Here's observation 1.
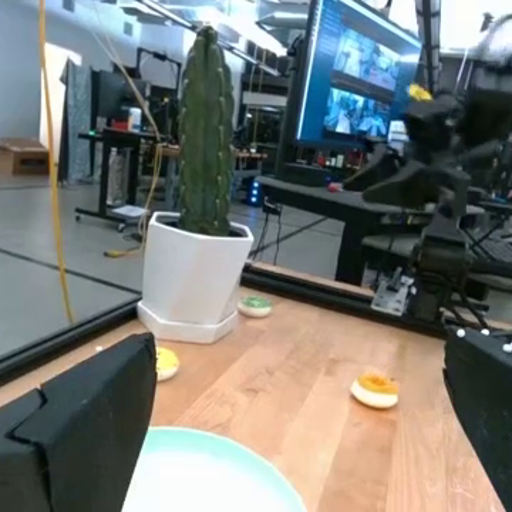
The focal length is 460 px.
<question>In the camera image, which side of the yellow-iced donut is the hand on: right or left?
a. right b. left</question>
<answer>b</answer>
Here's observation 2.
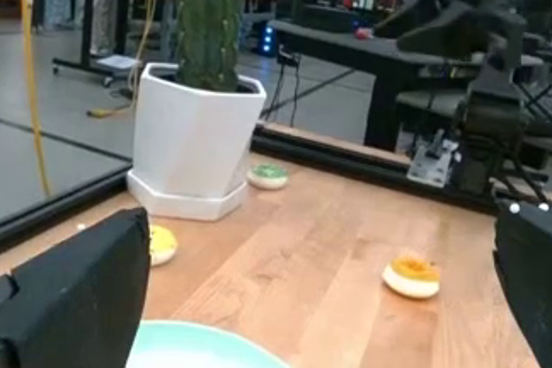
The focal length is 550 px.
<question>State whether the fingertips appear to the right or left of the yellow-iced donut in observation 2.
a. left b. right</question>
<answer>a</answer>
